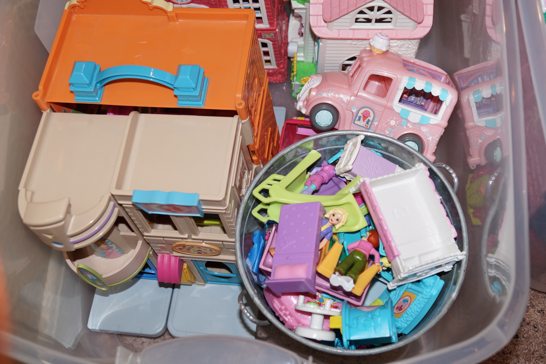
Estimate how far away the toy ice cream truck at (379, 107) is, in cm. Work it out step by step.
Edge pixels: (307, 82), (448, 120)
Physical span ≈ 21.2 cm
Span in pixels = √((448 - 307)² + (120 - 82)²) = 146 px
Focal length ≈ 680 px
Depth = focal length · physical span / span in pixels = 680 · 21.2 / 146 = 98.7 cm
